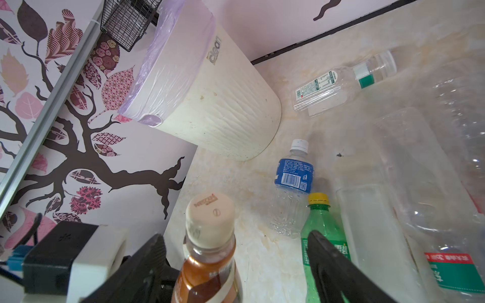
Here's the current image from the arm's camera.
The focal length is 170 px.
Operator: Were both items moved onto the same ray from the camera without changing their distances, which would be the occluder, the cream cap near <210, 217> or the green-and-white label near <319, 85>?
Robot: the cream cap
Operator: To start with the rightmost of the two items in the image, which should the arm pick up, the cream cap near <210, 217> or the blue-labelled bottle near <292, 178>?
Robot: the blue-labelled bottle
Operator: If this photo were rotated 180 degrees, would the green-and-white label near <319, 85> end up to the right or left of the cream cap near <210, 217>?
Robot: left
